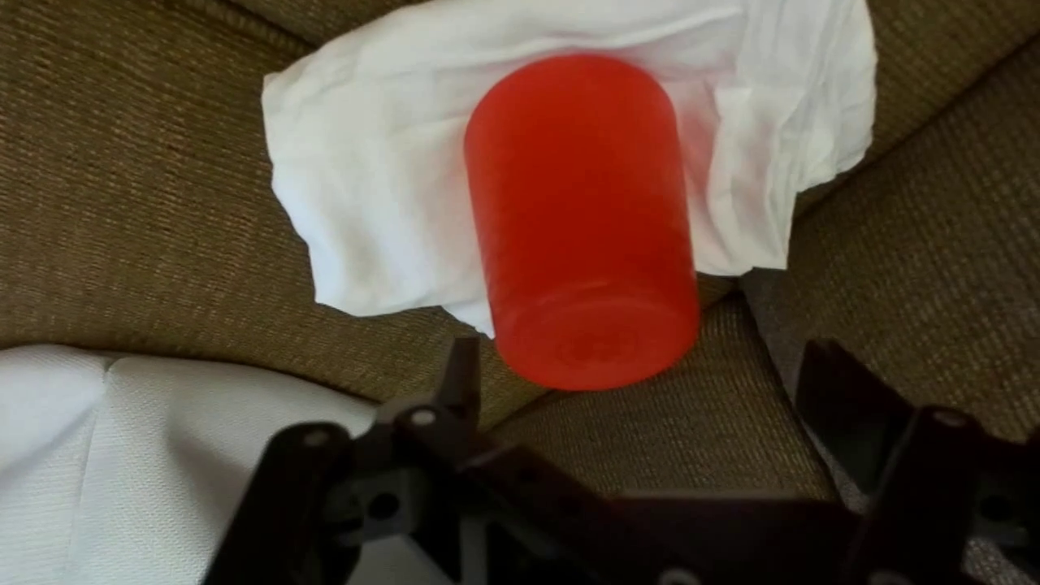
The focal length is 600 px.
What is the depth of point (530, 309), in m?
0.144
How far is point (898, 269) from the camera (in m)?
0.231
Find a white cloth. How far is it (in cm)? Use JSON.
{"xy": [760, 66], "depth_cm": 17.5}
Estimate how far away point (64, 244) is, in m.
0.253
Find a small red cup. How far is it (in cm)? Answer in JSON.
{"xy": [572, 136], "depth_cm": 15.9}
